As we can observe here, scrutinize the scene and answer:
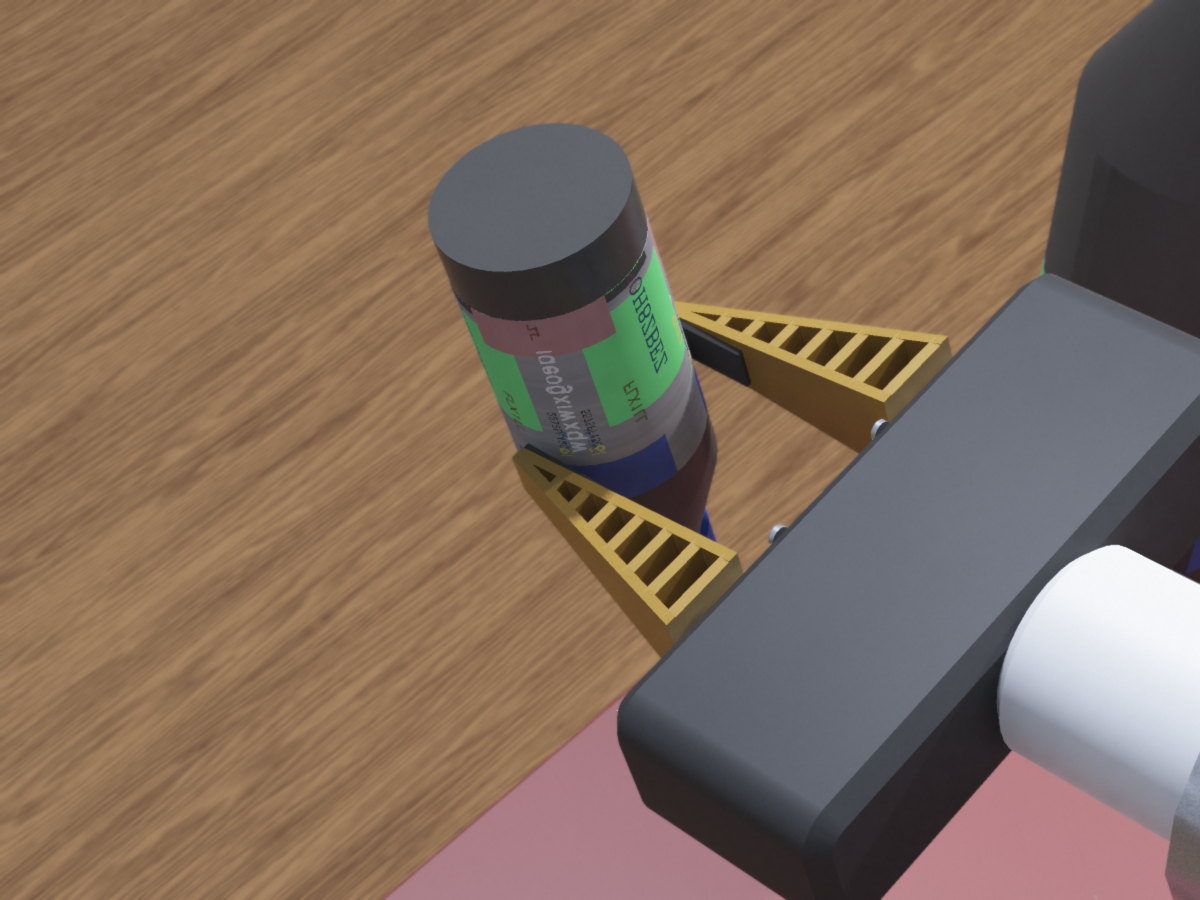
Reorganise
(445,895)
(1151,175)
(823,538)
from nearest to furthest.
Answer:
1. (823,538)
2. (1151,175)
3. (445,895)

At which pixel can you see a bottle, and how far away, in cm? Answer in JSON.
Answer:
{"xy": [577, 314], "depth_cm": 55.3}

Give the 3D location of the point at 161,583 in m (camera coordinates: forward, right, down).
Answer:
(1.914, -0.323, 0.098)

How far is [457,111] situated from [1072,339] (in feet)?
5.61

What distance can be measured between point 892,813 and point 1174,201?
0.34 metres

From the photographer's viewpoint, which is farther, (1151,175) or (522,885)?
(522,885)

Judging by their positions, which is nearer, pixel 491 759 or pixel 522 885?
pixel 522 885

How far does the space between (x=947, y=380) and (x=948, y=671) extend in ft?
0.25

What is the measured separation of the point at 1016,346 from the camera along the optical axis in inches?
21.88

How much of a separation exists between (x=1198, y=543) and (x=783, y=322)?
0.38m

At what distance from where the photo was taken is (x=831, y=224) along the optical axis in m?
2.14

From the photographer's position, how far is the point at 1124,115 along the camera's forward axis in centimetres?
79.6

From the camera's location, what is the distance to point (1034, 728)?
0.51m

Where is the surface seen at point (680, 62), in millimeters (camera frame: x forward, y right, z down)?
(2266, 70, -338)

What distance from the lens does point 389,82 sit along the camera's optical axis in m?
2.25

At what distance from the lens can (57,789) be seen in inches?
71.00

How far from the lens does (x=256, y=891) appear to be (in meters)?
1.75

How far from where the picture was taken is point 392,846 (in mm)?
1775
